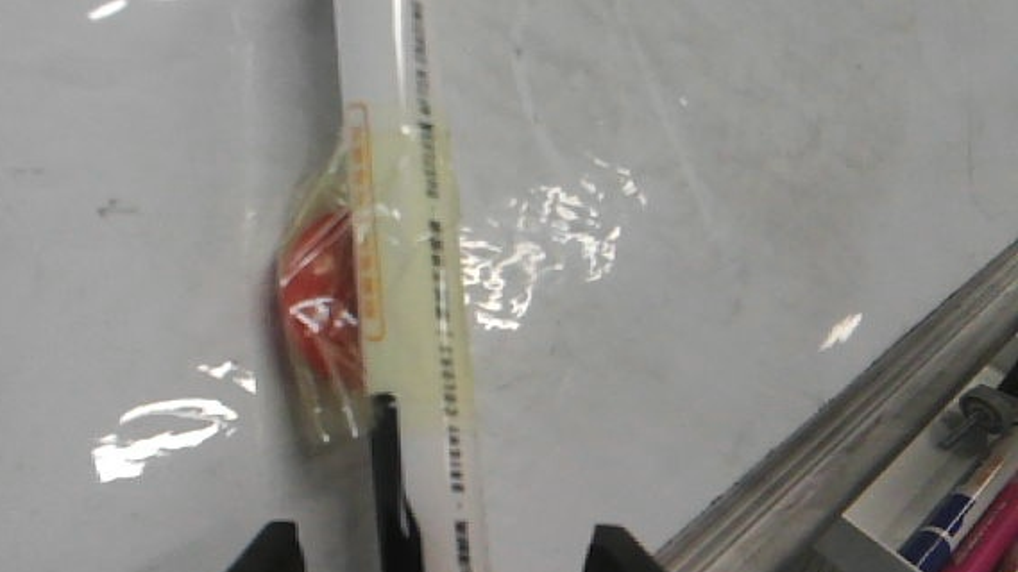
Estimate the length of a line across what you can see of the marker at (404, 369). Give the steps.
True size ≈ 1.4 cm
Edge pixels: (366, 373), (467, 364)
Apparent size = √((467 − 366)² + (373 − 364)²) = 101 px
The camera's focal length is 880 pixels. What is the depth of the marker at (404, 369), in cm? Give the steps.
Depth = focal length × true size ÷ apparent size = 880 × 1.4 ÷ 101 = 12.2 cm
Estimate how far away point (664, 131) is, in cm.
19.5
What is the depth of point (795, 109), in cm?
22.4
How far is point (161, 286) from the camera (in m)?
0.128
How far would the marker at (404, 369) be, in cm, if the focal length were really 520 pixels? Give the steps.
Depth = focal length × true size ÷ apparent size = 520 × 1.4 ÷ 101 = 7.2 cm
